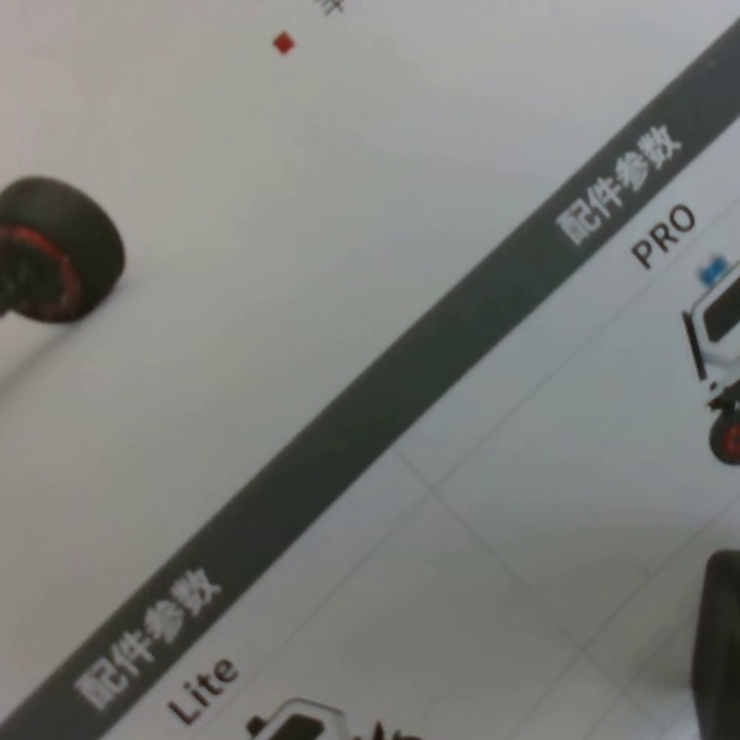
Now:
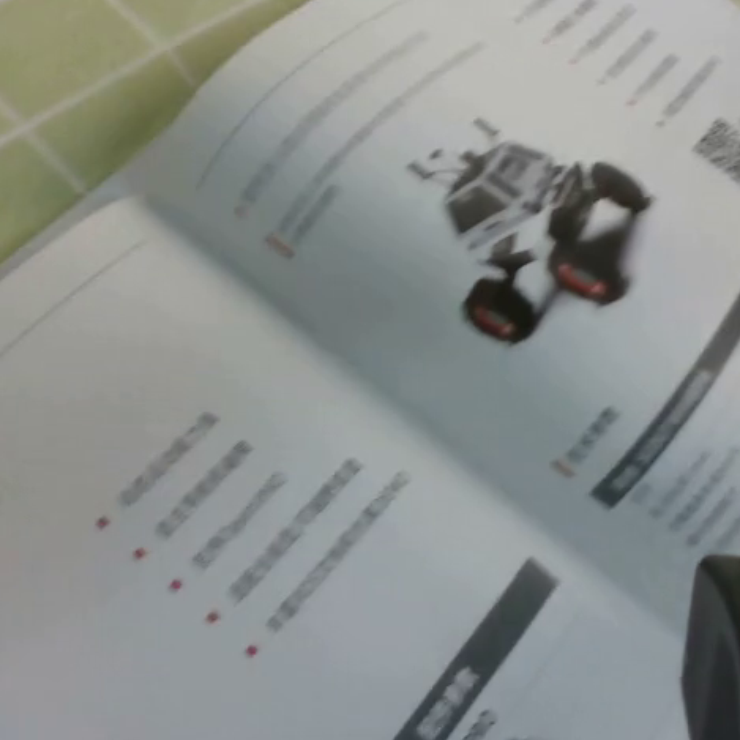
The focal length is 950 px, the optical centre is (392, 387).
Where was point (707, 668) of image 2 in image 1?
on the gripper
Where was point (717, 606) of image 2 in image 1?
on the gripper
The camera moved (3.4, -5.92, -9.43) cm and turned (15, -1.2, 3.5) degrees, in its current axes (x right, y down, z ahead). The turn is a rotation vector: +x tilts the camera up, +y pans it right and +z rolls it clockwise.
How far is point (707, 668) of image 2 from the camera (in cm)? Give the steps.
In image 1: it moves with the camera, so can't triangulate
Depth ≈ 10.5 cm
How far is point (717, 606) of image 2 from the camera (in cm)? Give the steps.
In image 1: it moves with the camera, so can't triangulate
Depth ≈ 10.2 cm
